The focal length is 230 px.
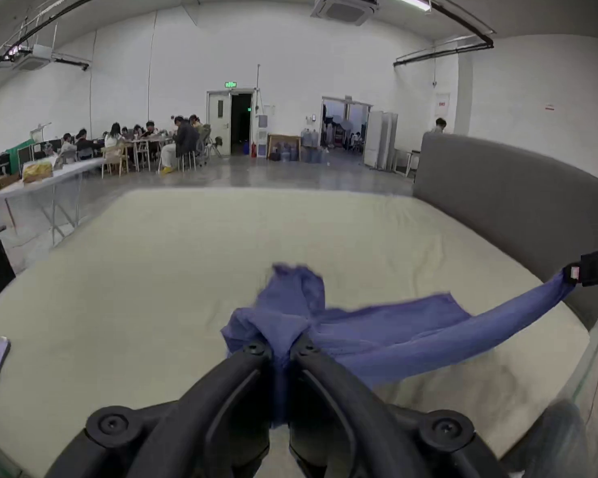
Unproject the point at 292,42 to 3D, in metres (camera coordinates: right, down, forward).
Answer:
(-0.088, -6.000, 5.341)

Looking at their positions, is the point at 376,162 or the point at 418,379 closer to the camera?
the point at 418,379

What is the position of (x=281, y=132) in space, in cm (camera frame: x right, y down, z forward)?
(-51.7, -329.9, 663.0)

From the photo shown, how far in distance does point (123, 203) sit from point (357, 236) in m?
1.168

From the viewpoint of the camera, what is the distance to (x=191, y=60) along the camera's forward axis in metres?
5.034

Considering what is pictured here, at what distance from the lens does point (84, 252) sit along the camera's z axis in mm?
545

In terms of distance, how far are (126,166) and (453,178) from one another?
5.849 m

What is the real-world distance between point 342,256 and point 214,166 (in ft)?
17.252

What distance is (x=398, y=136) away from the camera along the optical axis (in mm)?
7190

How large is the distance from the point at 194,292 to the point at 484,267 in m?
0.989

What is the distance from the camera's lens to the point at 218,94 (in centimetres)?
579.7

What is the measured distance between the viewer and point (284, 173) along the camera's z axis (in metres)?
4.796

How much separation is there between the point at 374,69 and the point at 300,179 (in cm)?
545.3

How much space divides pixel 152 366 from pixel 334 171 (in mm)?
5725

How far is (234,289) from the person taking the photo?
0.517m

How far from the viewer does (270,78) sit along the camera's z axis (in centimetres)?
579.6

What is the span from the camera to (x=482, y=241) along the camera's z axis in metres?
0.926

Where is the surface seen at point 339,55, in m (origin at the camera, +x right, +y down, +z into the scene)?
(1.414, -5.810, 5.731)

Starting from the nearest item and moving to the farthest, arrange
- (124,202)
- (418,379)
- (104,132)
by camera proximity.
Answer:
(418,379) → (124,202) → (104,132)

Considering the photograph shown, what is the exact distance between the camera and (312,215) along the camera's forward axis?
3.300 ft

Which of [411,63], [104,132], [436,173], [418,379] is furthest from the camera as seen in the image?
[411,63]

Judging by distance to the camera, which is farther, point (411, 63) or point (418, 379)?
point (411, 63)
